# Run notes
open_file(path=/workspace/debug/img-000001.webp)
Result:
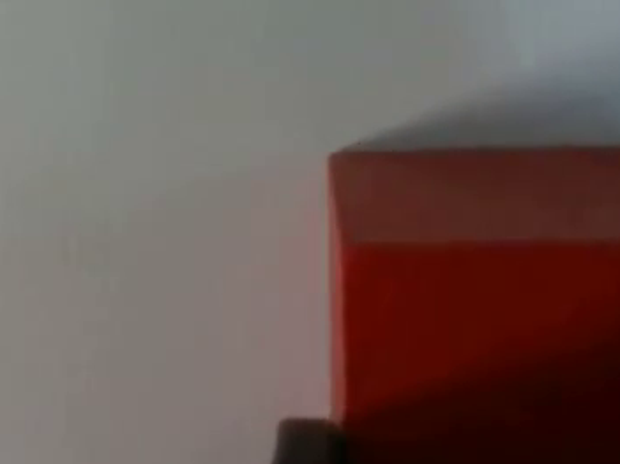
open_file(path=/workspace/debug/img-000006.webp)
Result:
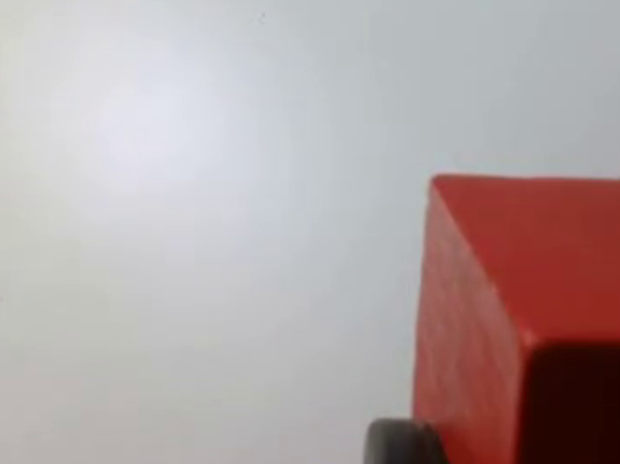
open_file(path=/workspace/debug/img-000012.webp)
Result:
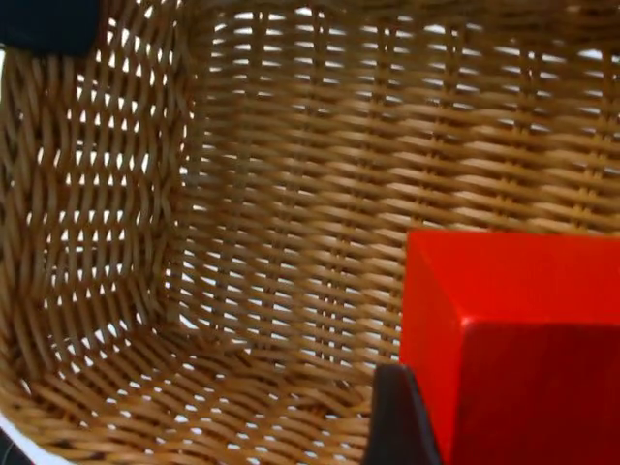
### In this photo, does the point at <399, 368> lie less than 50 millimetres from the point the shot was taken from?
no

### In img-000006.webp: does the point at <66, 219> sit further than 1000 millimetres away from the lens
no

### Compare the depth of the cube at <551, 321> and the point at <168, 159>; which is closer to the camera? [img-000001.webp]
the cube at <551, 321>

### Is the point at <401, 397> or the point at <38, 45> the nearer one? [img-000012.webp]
the point at <401, 397>

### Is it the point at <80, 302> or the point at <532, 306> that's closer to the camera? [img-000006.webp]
the point at <532, 306>

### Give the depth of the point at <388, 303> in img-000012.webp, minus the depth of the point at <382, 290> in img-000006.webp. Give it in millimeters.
-266 millimetres

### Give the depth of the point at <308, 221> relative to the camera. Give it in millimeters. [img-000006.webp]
531 millimetres

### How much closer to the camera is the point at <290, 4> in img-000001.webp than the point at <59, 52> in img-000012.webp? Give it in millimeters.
39 millimetres

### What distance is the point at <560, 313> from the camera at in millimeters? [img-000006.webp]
85 millimetres

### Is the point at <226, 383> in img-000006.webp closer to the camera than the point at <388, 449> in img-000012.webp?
no

